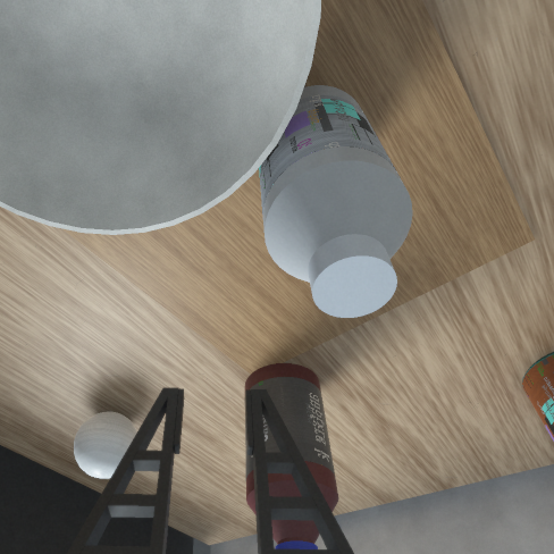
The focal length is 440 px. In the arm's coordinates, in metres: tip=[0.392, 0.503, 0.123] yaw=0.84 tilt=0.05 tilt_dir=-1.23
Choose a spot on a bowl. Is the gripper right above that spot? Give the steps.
Bowl: at (84, 97)
Going straight down, the gripper lands at: (225, 139)
Error right in the picture ≈ -0.077 m
Error up in the picture ≈ 0.011 m
Picture right, in the arm's axes = (cos(yaw), sin(yaw)) = (cos(0.84), sin(0.84)) = (0.667, 0.745)
Picture up, in the arm's axes = (-sin(yaw), cos(yaw)) = (-0.745, 0.667)
Move = error right × picture right + error up × picture up = -0.077 × (0.667, 0.745) + 0.011 × (-0.745, 0.667) = (-0.060, -0.050) m
Target = tip + move = (0.392, 0.503) + (-0.060, -0.050) = (0.332, 0.453) m
Distance to move = √((-0.060)² + (-0.050)²) = 0.078 m
Lined up (within 0.02 m)? 0.078 ≥ 0.02, so no
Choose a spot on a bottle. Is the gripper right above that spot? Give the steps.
Bottle: at (335, 204)
Going straight down, the gripper lands at: (225, 139)
Error right in the picture ≈ 0.042 m
Error up in the picture ≈ 0.007 m (measured in the arm's xy plane; from this camera angle, the point appears below the landing spot)
Picture right, in the arm's axes = (cos(yaw), sin(yaw)) = (cos(0.84), sin(0.84)) = (0.667, 0.745)
Picture up, in the arm's axes = (-sin(yaw), cos(yaw)) = (-0.745, 0.667)
Move = error right × picture right + error up × picture up = 0.042 × (0.667, 0.745) + 0.007 × (-0.745, 0.667) = (0.023, 0.036) m
Target = tip + move = (0.392, 0.503) + (0.023, 0.036) = (0.415, 0.539) m
Distance to move = √(0.023² + 0.036²) = 0.043 m
Lined up (within 0.02 m)? 0.043 ≥ 0.02, so no
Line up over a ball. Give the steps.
Ball: at (102, 443)
Going straight down, the gripper lands at: (225, 139)
Error right in the picture ≈ -0.108 m
Error up in the picture ≈ -0.282 m
Picture right, in the arm's axes = (cos(yaw), sin(yaw)) = (cos(0.84), sin(0.84)) = (0.667, 0.745)
Picture up, in the arm's axes = (-sin(yaw), cos(yaw)) = (-0.745, 0.667)
Move = error right × picture right + error up × picture up = -0.108 × (0.667, 0.745) + (-0.282) × (-0.745, 0.667) = (0.138, -0.269) m
Target = tip + move = (0.392, 0.503) + (0.138, -0.269) = (0.530, 0.234) m
Distance to move = √(0.138² + (-0.269)²) = 0.302 m
Lined up before moving (within 0.02 m)? 0.302 ≥ 0.02, so no
